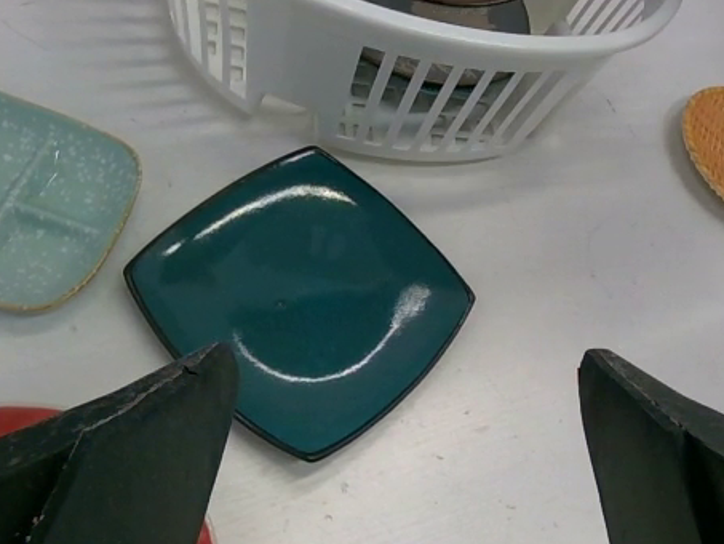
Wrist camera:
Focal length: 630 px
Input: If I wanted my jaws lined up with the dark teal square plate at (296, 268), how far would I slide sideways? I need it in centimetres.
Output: Estimate: 8.4 centimeters left.
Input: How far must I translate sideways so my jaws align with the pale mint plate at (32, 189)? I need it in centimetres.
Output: That's 24.8 centimeters left.
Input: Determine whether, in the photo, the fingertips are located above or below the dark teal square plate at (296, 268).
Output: In the photo, the fingertips are below the dark teal square plate at (296, 268).
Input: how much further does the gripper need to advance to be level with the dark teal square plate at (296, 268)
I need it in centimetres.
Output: Something like 19.6 centimeters.
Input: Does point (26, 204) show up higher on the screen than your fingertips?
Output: Yes.
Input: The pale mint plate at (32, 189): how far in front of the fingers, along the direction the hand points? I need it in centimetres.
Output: Looks like 21.8 centimeters.
